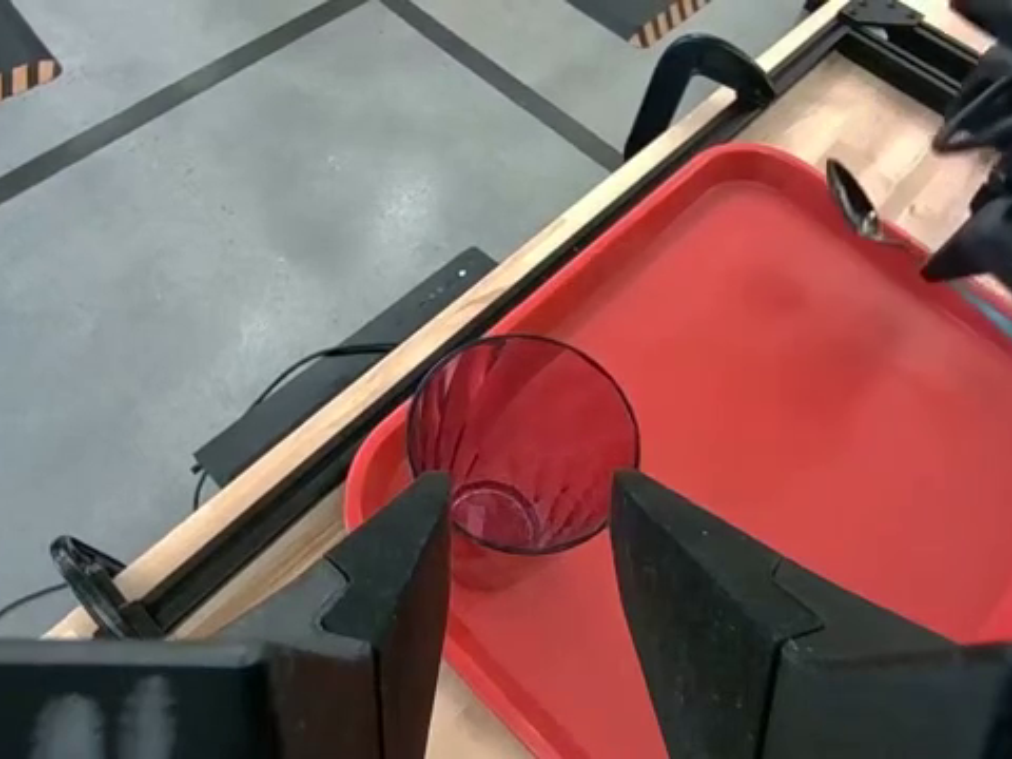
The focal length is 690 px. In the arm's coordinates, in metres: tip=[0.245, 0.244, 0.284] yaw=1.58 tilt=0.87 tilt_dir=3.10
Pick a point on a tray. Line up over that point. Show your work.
Tray: at (873, 414)
Spot straight below the gripper: (472, 688)
Offset right in the image ≈ 0.278 m
Offset up in the image ≈ 0.174 m
Image right, in the arm's axes = (cos(yaw), sin(yaw)) = (cos(1.58), sin(1.58)) = (-0.009, 1.000)
Image up, in the arm's axes = (-sin(yaw), cos(yaw)) = (-1.000, -0.009)
Move = offset right × image right + offset up × image up = 0.278 × (-0.009, 1.000) + 0.174 × (-1.000, -0.009) = (-0.177, 0.276) m
Target = tip + move = (0.245, 0.244) + (-0.177, 0.276) = (0.068, 0.520) m
Length of the move = √((-0.177)² + 0.276²) = 0.328 m
Lined up before moving (within 0.02 m)? 0.328 ≥ 0.02, so no
